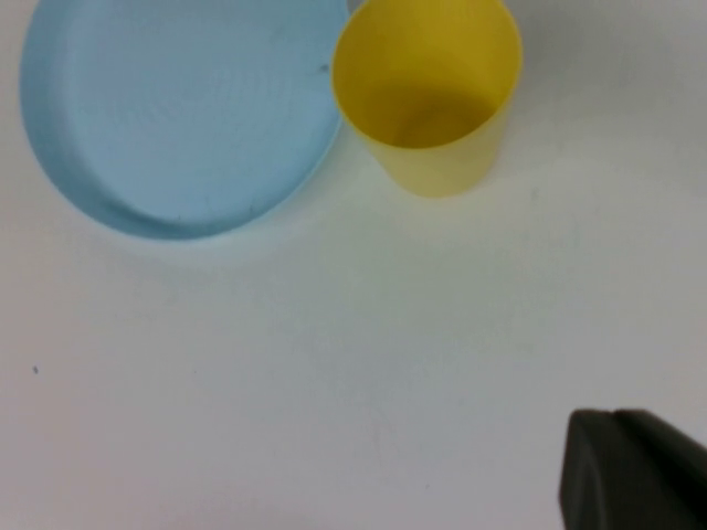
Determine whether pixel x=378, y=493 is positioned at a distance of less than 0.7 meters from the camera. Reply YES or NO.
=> YES.
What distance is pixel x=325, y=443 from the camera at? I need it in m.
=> 0.344 meters.
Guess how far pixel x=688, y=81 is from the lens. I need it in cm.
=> 35.8 centimeters.
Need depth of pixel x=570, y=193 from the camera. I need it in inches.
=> 14.0 inches.
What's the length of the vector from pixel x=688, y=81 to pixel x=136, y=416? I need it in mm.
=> 349 millimeters.
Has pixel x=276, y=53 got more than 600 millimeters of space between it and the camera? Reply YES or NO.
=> NO.
